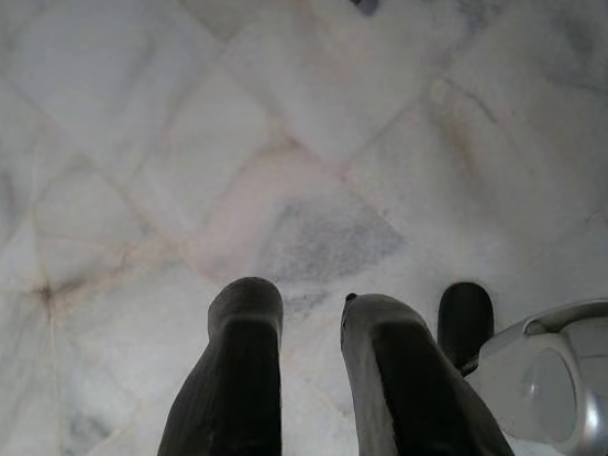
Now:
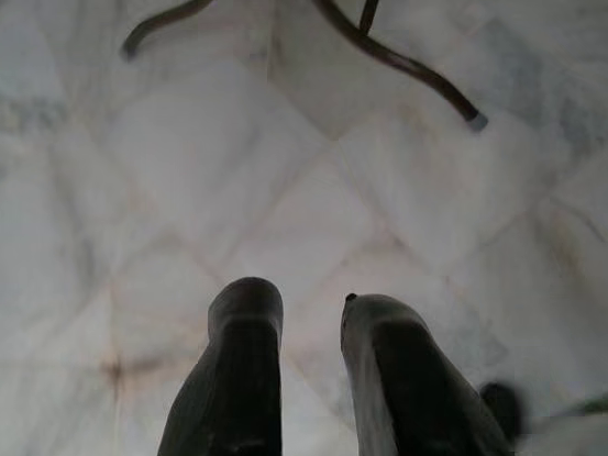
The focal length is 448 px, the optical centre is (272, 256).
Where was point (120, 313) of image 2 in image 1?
[43, 239]
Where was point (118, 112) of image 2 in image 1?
[17, 37]
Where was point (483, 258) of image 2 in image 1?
[376, 149]
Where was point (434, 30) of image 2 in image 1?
out of view
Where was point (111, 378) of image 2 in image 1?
[43, 299]
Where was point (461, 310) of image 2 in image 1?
[355, 203]
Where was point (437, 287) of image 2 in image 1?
[332, 183]
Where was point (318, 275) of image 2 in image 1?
[219, 182]
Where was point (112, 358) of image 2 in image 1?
[42, 281]
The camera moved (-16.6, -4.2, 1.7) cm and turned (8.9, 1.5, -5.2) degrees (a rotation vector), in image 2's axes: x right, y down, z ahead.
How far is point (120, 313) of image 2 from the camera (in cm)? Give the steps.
In image 1: (43, 239)
Lens distortion: small
With the camera's turn undone = (43, 239) rotated by (-8.9, -1.5, 5.2) degrees = (27, 287)
Disparity in x = 27 - 120 = -93 px
Pixels from centre = 27 - 272 = -245 px
Depth = (focal length * move right - pixels from centre * move ahead) / disparity = (448 * (-16.6) - (-245) * 1.7) / (-93) = (-7436.8 - (-416.5)) / (-93) = -7020.3 / (-93) = 75.5 cm
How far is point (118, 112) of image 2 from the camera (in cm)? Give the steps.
In image 1: (17, 37)
Lens distortion: small
With the camera's turn undone = (17, 37) rotated by (-8.9, -1.5, 5.2) degrees = (35, 94)
Disparity in x = 35 - 118 = -83 px
Pixels from centre = 35 - 272 = -237 px
Depth = (focal length * move right - pixels from centre * move ahead) / disparity = (448 * (-16.6) - (-237) * 1.7) / (-83) = (-7436.8 - (-402.9)) / (-83) = -7033.9 / (-83) = 84.7 cm
